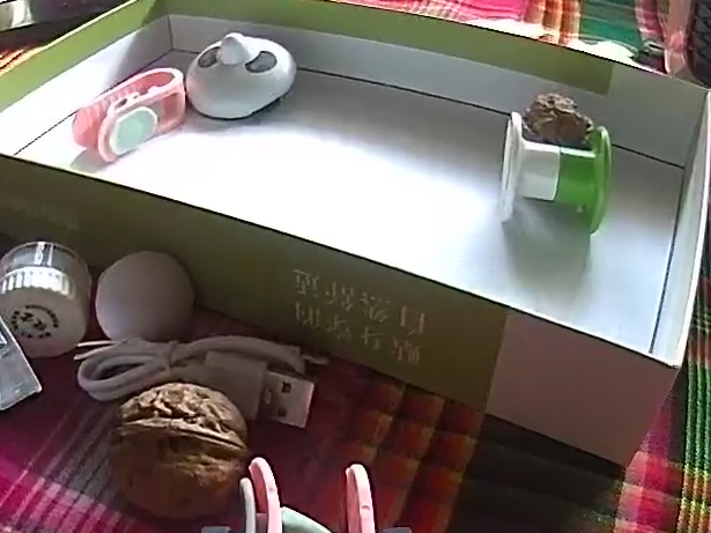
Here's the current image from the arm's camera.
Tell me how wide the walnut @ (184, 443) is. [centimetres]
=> Looks like 3 centimetres.
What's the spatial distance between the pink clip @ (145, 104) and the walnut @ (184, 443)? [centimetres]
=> It's about 16 centimetres.
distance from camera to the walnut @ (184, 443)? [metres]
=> Looks like 0.14 metres.
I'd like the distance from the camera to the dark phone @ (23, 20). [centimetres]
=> 35 centimetres from the camera.
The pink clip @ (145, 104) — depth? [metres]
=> About 0.24 metres.
